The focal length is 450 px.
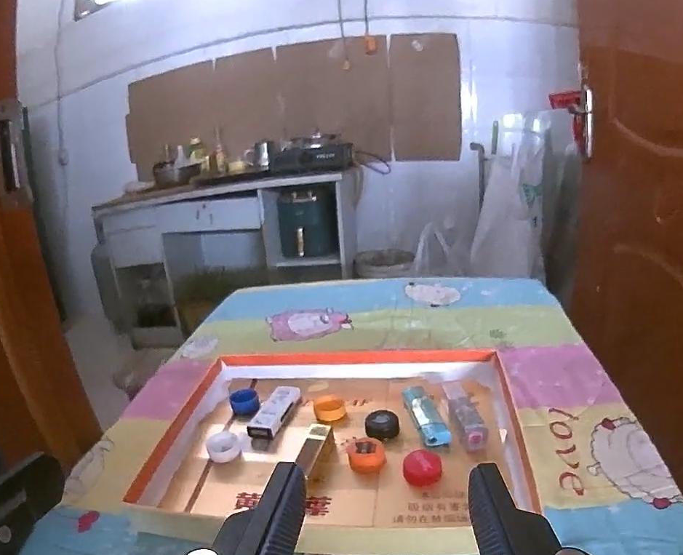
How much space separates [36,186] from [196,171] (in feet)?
4.987

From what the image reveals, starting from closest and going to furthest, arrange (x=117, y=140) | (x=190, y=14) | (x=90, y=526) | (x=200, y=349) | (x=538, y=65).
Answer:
(x=90, y=526) → (x=200, y=349) → (x=538, y=65) → (x=190, y=14) → (x=117, y=140)

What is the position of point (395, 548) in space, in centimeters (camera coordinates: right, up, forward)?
(3.1, -16.8, 24.3)

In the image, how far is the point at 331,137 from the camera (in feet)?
5.914

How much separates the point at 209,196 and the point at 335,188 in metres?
0.533

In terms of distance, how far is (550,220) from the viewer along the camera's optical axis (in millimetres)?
1594

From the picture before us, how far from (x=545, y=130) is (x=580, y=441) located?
79.48 inches

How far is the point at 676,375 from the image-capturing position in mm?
599

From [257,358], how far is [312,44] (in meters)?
2.030

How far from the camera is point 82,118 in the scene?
2.329 metres

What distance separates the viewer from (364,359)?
1.496 ft

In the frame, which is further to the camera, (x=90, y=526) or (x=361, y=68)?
(x=361, y=68)

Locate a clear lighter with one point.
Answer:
(467, 417)

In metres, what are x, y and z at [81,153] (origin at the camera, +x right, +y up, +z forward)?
(-1.620, 0.831, 2.397)

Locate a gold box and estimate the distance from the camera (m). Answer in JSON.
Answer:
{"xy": [316, 446], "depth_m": 0.337}

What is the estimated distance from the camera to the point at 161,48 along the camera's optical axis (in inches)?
84.51

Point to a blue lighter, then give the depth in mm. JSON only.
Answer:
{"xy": [424, 417], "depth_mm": 368}

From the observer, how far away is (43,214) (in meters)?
2.543

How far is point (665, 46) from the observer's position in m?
0.558

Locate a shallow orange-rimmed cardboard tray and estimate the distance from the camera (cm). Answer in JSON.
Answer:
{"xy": [369, 539], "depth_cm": 24.2}

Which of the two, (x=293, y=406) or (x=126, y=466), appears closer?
(x=126, y=466)
